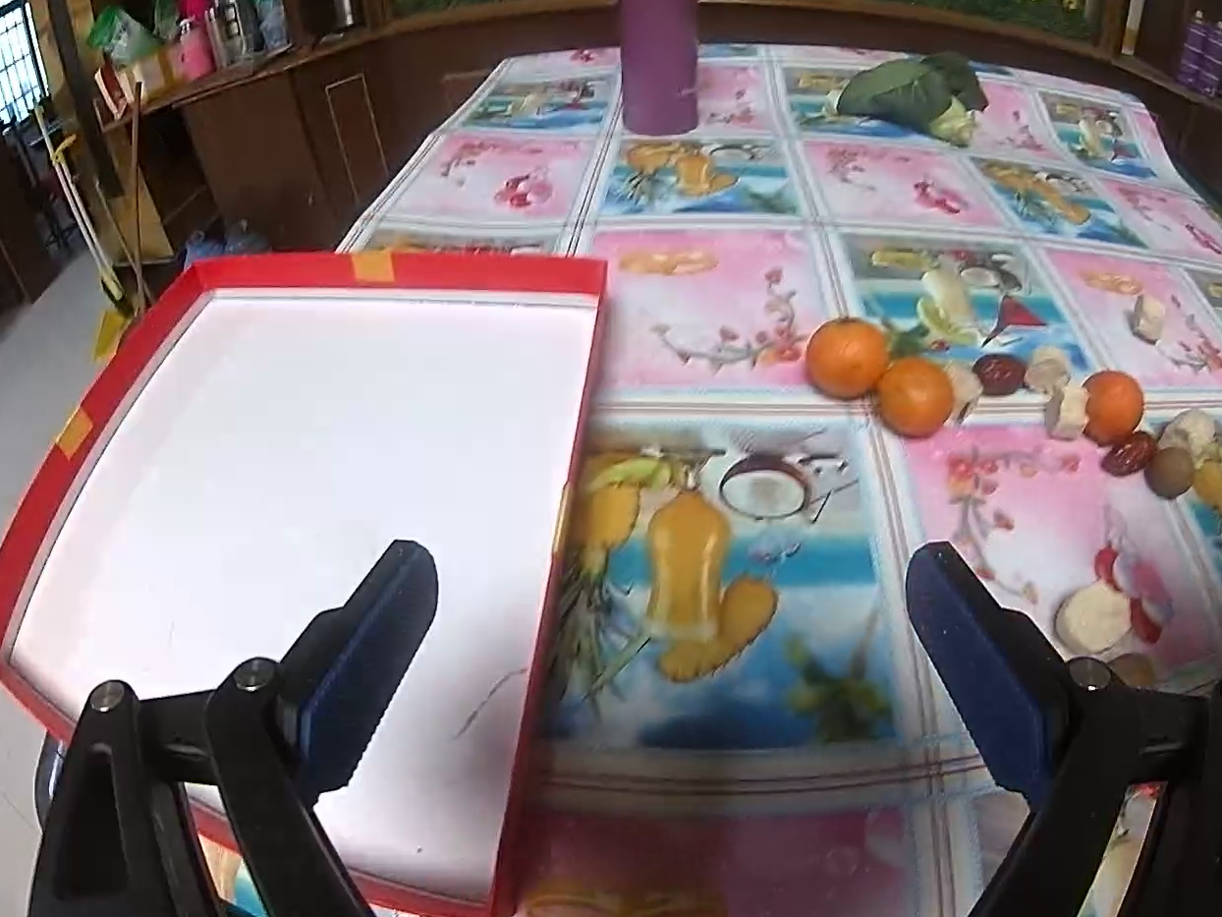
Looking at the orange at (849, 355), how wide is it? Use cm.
Approximately 3.3 cm
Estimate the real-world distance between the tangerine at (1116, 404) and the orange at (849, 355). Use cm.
Approximately 12.1 cm
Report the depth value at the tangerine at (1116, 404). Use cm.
Approximately 20.3 cm
